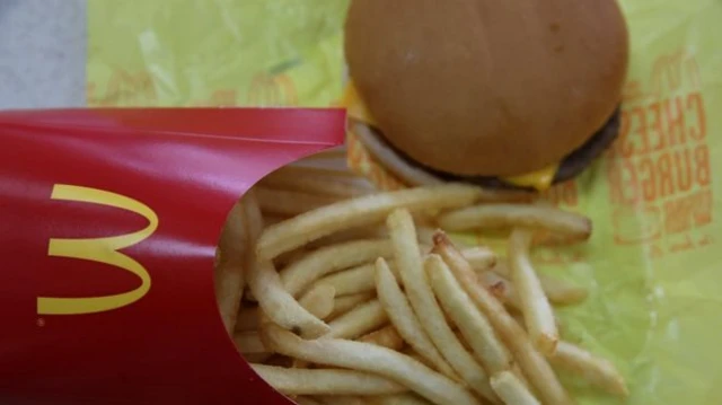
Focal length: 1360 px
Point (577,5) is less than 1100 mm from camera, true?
yes

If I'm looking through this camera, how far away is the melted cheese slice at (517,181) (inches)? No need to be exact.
~18 in

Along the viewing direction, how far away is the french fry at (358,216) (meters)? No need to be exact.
~0.42 m

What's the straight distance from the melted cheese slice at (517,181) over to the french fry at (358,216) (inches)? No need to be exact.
~3 in

